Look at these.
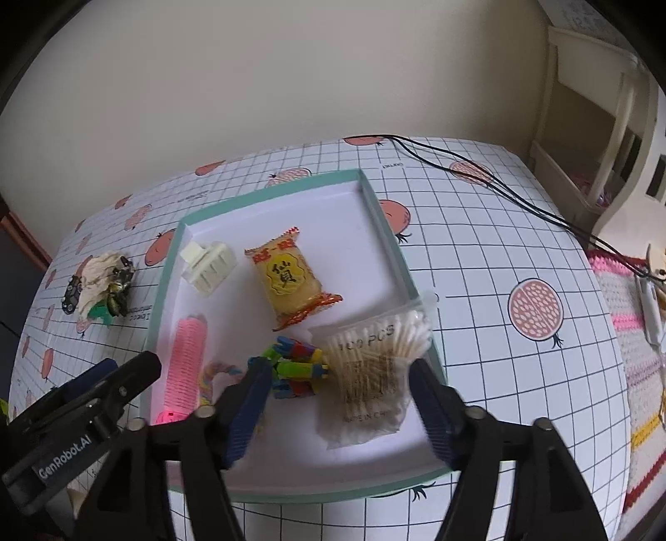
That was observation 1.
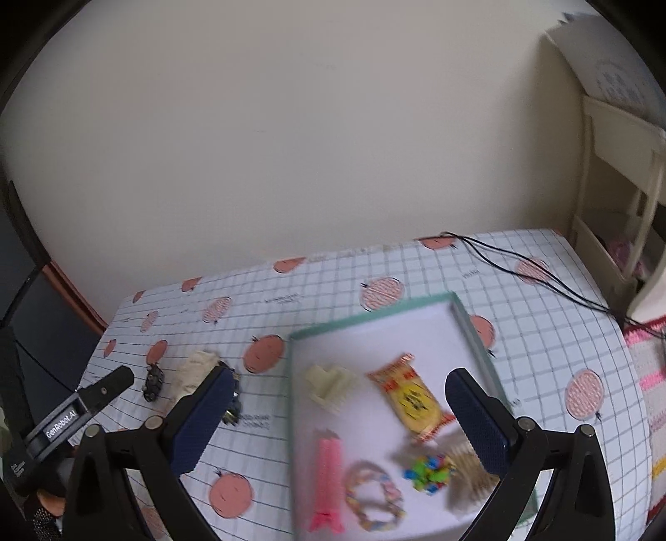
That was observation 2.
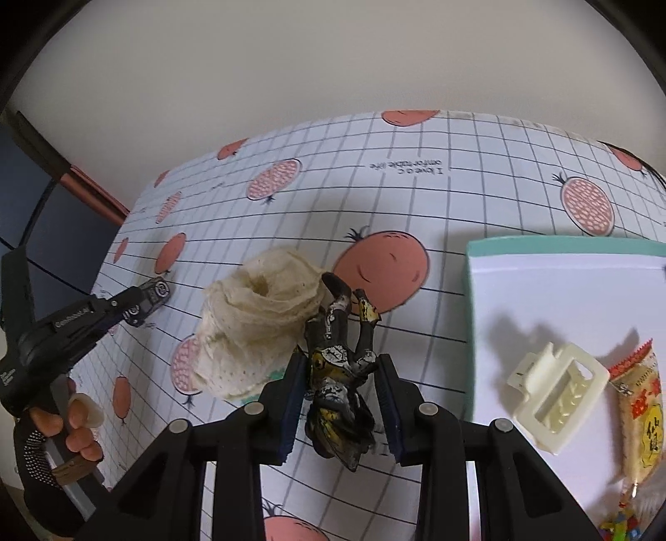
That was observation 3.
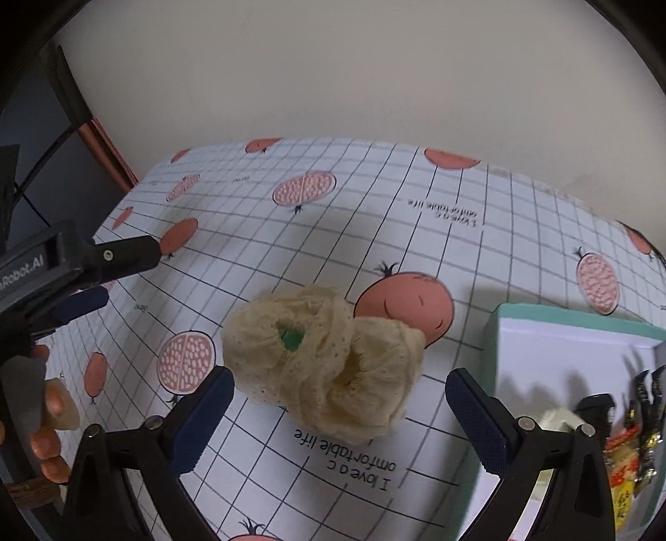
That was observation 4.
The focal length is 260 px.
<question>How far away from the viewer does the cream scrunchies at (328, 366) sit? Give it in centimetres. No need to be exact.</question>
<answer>around 12cm</answer>
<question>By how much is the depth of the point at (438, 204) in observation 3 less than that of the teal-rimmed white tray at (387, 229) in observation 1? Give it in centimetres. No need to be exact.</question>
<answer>3cm</answer>
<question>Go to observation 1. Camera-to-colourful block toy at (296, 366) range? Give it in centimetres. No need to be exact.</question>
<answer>around 14cm</answer>
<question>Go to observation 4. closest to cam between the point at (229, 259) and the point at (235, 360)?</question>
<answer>the point at (235, 360)</answer>
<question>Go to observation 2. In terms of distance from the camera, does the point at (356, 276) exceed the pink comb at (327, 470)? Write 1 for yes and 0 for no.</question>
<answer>1</answer>
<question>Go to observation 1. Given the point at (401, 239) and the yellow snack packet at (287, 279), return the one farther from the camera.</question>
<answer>the point at (401, 239)</answer>
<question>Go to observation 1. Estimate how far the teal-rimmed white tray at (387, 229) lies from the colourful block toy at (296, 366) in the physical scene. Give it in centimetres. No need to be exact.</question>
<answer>around 14cm</answer>
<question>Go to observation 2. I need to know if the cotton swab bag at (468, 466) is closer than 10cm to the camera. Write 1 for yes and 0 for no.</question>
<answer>0</answer>
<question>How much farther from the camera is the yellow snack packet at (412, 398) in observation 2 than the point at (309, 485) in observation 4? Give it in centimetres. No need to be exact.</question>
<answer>11cm</answer>
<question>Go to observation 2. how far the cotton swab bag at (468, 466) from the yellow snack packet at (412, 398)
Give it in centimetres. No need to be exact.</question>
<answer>around 9cm</answer>
